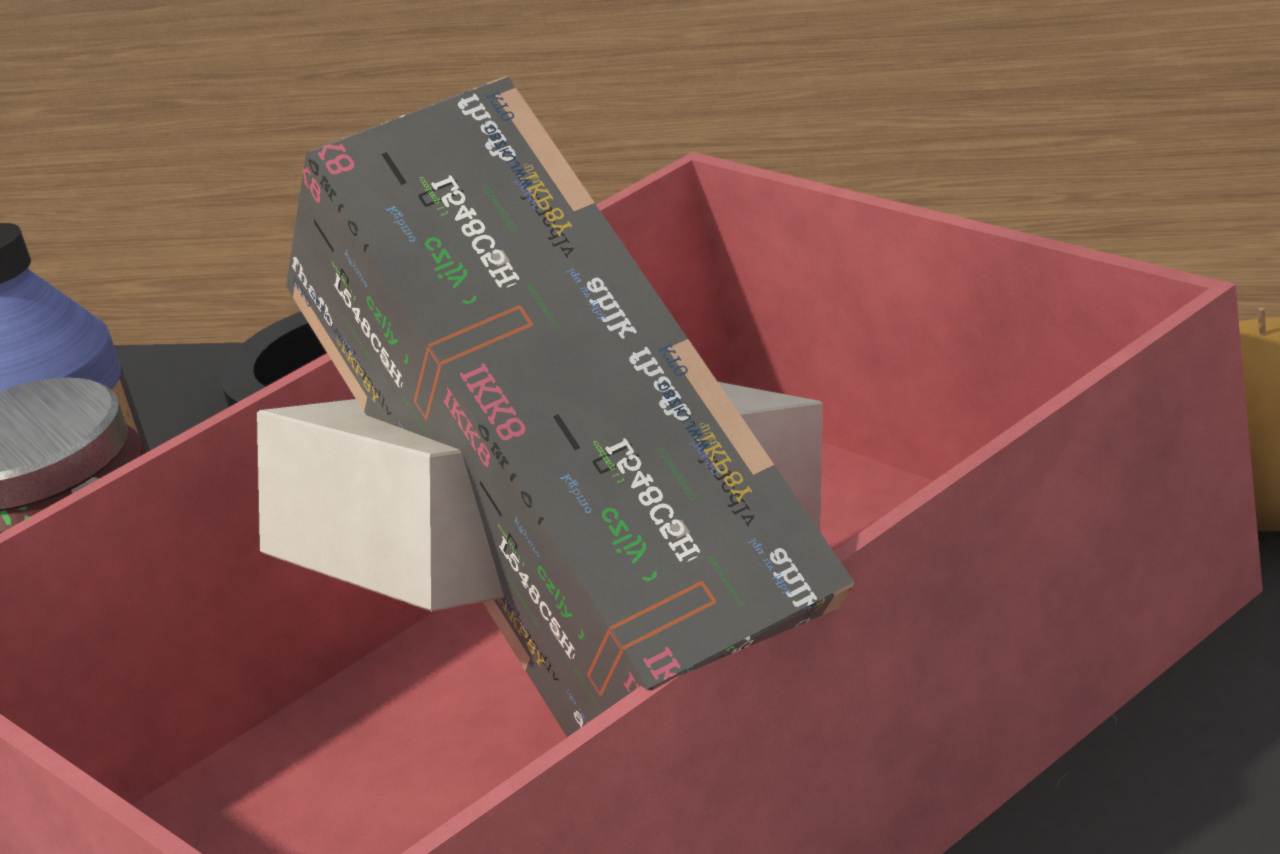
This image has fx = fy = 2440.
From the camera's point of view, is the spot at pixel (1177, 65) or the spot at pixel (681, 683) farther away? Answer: spot at pixel (1177, 65)
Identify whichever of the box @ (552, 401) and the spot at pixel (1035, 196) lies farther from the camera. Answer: spot at pixel (1035, 196)
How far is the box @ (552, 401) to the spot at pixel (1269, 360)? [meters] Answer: 0.284
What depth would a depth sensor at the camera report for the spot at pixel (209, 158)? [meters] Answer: 3.196
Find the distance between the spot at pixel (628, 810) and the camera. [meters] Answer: 0.658
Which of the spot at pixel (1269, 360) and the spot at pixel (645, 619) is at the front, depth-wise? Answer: spot at pixel (645, 619)
